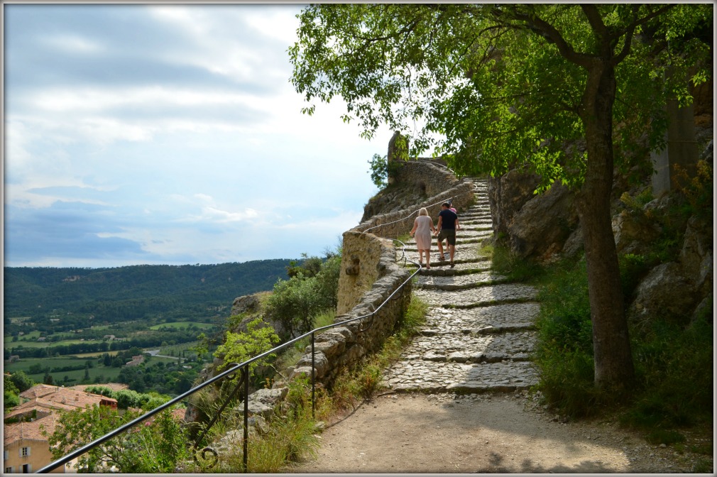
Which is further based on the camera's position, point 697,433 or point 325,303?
point 325,303

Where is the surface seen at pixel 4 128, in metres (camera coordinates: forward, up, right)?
(4.80, 0.97, -3.12)

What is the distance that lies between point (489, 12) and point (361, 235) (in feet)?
35.5

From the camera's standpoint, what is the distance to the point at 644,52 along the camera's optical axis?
8.23m

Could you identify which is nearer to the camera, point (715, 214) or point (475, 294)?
point (715, 214)

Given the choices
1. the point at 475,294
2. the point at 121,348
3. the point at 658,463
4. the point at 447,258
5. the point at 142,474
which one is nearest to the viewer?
the point at 142,474

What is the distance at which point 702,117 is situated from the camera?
1113cm

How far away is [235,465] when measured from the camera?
474 cm

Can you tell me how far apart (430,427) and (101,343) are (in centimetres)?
4905

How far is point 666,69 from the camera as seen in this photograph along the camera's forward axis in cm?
970

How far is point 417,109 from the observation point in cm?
816

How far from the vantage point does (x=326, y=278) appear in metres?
20.8

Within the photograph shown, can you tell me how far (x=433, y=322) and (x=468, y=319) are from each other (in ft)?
2.41

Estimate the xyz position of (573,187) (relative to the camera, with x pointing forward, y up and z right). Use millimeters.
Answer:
(7008, 654, 2769)

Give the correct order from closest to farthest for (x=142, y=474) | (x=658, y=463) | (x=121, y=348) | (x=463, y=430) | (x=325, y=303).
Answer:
(x=142, y=474) → (x=658, y=463) → (x=463, y=430) → (x=325, y=303) → (x=121, y=348)

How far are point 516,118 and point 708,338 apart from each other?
11.6 feet

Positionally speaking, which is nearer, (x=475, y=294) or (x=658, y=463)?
(x=658, y=463)

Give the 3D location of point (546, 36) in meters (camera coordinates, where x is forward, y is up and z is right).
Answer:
(6.79, 2.52, 2.35)

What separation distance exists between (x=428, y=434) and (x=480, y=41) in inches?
226

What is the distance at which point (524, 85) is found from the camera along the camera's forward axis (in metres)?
7.38

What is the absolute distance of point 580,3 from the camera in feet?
20.6

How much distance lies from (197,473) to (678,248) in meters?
7.19

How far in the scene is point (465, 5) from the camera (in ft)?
22.7
